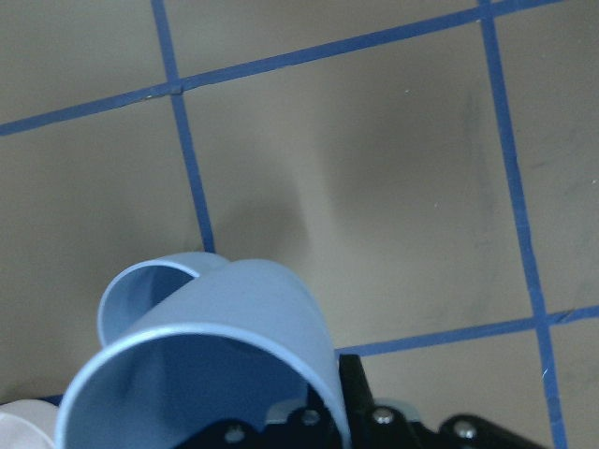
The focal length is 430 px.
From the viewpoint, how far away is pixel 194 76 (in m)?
0.338

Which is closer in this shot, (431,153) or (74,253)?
(431,153)

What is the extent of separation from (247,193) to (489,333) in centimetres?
21.8

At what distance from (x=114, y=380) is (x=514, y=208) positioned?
29.0cm

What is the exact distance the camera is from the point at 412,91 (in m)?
0.323

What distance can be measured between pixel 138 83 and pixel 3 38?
12.1 centimetres

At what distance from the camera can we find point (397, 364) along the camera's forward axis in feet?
1.125

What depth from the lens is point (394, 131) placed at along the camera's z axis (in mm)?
326

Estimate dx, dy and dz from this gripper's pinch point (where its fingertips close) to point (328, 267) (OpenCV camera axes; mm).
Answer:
(8, -23, 181)

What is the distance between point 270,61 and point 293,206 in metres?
0.112

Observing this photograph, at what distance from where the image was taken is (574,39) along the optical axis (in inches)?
12.15

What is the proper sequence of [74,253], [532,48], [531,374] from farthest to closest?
[74,253] → [531,374] → [532,48]

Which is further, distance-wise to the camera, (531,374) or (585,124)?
(531,374)

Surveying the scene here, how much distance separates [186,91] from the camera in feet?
1.114

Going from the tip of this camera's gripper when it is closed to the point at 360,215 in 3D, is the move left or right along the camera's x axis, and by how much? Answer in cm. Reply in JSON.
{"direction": "right", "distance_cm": 3.2}

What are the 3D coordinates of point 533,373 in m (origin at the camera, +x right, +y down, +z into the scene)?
(0.176, 0.118, 0.333)

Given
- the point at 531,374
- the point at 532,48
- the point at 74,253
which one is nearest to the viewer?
the point at 532,48

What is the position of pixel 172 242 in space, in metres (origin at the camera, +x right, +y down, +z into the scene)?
(-0.108, 0.017, 0.352)

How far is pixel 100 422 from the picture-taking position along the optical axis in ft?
0.458

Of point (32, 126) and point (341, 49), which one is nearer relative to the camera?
point (341, 49)

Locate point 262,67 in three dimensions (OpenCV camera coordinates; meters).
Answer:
(-0.033, -0.118, 0.332)

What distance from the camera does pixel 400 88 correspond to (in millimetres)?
323

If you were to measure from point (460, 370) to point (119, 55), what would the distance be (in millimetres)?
367

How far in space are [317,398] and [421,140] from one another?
245mm

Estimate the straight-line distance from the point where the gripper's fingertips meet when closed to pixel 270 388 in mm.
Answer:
49

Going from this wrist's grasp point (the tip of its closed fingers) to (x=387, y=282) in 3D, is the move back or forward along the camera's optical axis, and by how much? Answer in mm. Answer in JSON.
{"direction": "forward", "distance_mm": 178}

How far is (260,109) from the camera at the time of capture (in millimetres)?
335
